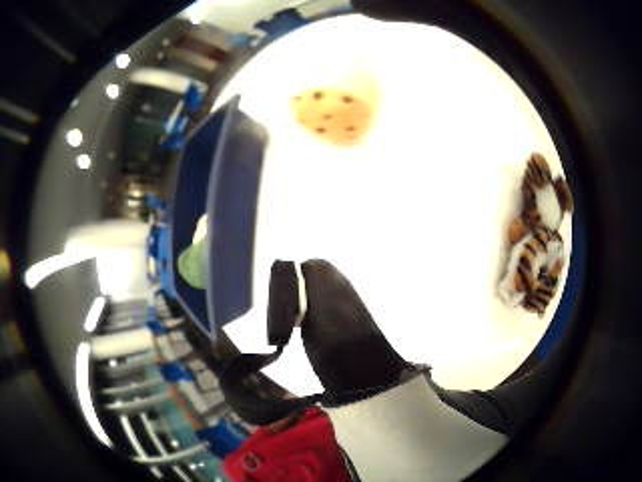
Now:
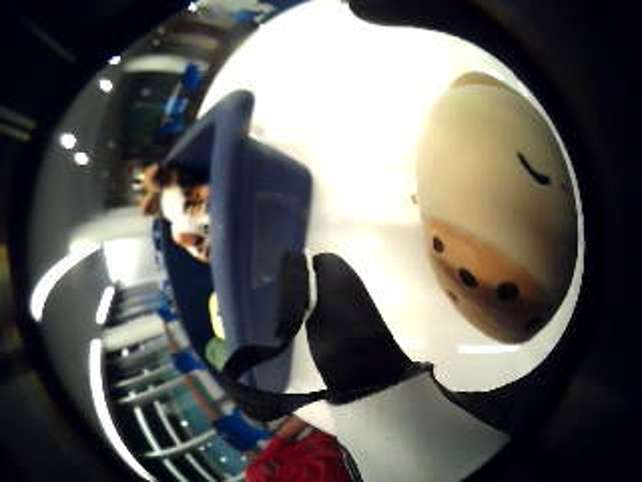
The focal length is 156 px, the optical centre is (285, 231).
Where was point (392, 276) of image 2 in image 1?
[305, 160]
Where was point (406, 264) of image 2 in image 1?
[311, 151]
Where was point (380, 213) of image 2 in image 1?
[295, 134]
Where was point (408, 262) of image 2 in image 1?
[312, 150]
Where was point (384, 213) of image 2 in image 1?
[297, 134]
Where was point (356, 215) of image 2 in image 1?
[285, 140]
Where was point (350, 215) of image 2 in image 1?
[282, 141]
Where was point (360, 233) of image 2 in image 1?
[287, 147]
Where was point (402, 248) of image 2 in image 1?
[307, 145]
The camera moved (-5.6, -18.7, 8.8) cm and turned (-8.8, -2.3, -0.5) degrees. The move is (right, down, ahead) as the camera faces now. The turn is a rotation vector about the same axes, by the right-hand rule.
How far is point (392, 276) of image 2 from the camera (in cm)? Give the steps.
In image 1: (305, 160)
Lens distortion: too large to triangulate
Depth by eye ~ 12.2 cm
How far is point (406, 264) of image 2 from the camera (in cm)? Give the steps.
In image 1: (311, 151)
Lens distortion: too large to triangulate
Depth by eye ~ 11.4 cm
